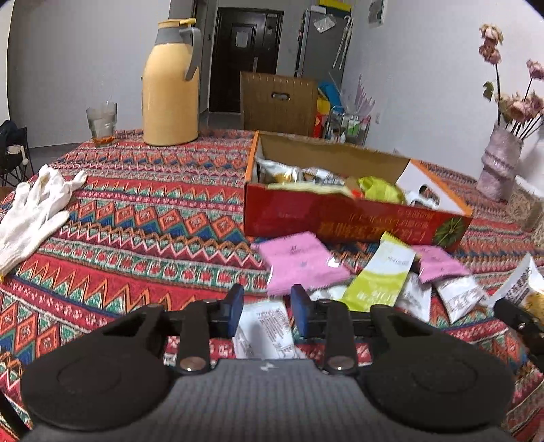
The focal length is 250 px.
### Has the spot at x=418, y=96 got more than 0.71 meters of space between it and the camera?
Yes

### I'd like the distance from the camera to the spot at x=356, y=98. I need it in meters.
2.187 meters

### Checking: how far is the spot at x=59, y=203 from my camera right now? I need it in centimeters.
28.4 centimeters

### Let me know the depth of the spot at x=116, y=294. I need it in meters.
0.203 meters

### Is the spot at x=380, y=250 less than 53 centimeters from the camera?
Yes

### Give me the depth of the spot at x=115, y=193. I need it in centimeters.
34.5 centimeters

